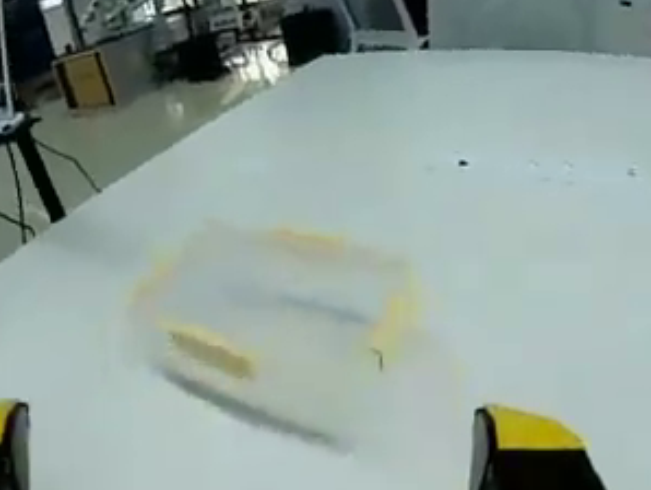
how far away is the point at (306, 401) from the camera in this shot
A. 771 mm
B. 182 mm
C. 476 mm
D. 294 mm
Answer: D
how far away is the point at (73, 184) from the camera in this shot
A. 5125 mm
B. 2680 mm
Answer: B
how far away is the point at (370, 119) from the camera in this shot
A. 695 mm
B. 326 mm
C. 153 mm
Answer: A
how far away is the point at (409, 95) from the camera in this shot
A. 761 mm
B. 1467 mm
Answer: A
